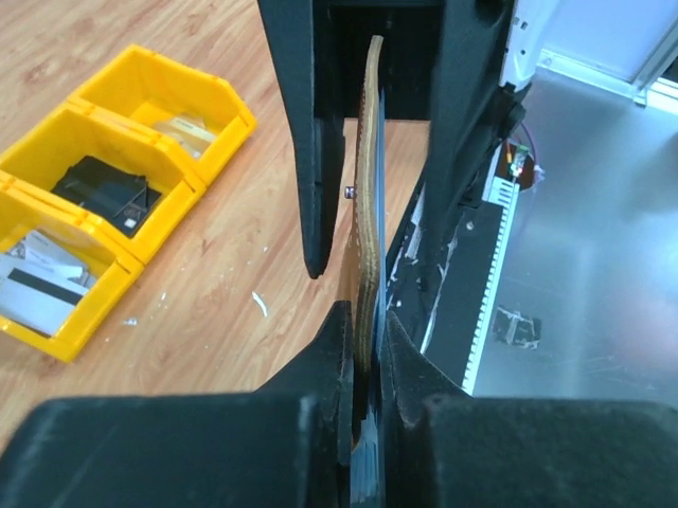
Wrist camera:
Prompt: Which one is closer up, the spot at pixel <515, 192> or the spot at pixel <163, 143>?
Response: Of the two, the spot at pixel <515, 192> and the spot at pixel <163, 143>, the one nearest the camera is the spot at pixel <163, 143>.

Prompt: Which object lies further away from the lens, the spot at pixel <435, 318> or the spot at pixel <129, 410>?
Response: Of the spot at pixel <435, 318> and the spot at pixel <129, 410>, the one farther from the camera is the spot at pixel <435, 318>.

Prompt: How far into the scene is the spot at pixel <572, 277>, counting from the camera in cm?
Response: The spot at pixel <572, 277> is at a depth of 56.9 centimetres.

Prompt: I'm trying to figure out if the spot at pixel <607, 196> or the spot at pixel <568, 295> is closer to the camera. Which?
Response: The nearer to the camera, of the spot at pixel <607, 196> and the spot at pixel <568, 295>, is the spot at pixel <568, 295>.

Prompt: Taking depth into account, what's the distance between the spot at pixel <163, 143> and the spot at pixel <435, 318> in cm?
Response: The estimated distance from the spot at pixel <435, 318> to the spot at pixel <163, 143> is 36.8 centimetres.

